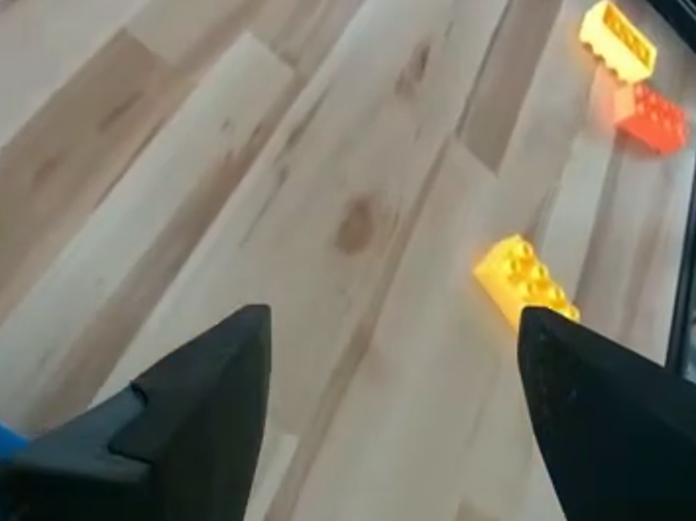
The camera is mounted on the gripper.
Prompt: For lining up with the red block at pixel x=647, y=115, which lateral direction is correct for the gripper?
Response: right

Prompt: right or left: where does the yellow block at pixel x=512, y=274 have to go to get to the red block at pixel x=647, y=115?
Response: right

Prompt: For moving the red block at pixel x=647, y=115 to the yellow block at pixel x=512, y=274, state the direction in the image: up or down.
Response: down

